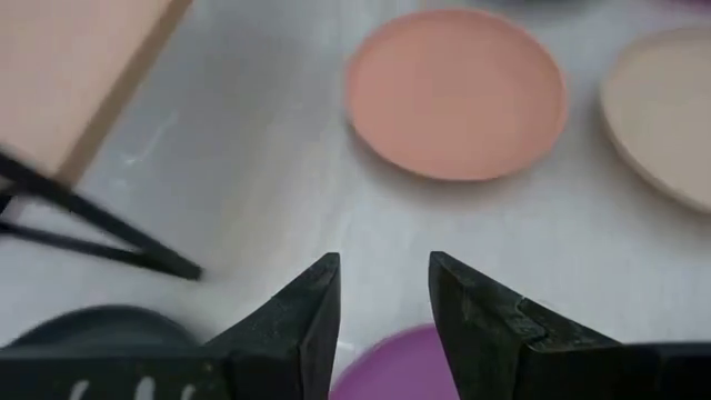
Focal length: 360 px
Operator: Need depth of the surface at column 543, row 331 from the camera. Give it in cm. Reply in plain English.
Robot: It's 5.8 cm away.
Operator: Camera distance of the surface at column 243, row 17? Give it in cm. Reply in plain English.
Robot: I'd estimate 39.7 cm.
Operator: Could you estimate how far the surface at column 493, row 333 is from the camera? Give it in cm. Reply in plain English.
Robot: I'd estimate 6.8 cm.
Operator: Camera-to-surface at column 419, row 350 range? Give it in cm. Reply in plain English.
Robot: Close to 25.2 cm.
Operator: Roughly how far is the surface at column 419, row 350 from the surface at column 543, row 331 in the actual scene? Give it in cm. Reply in plain English.
Robot: Around 21.2 cm.
Operator: Depth of the surface at column 486, row 246 from the viewer? Give it in cm. Reply in plain English.
Robot: Around 28.2 cm.
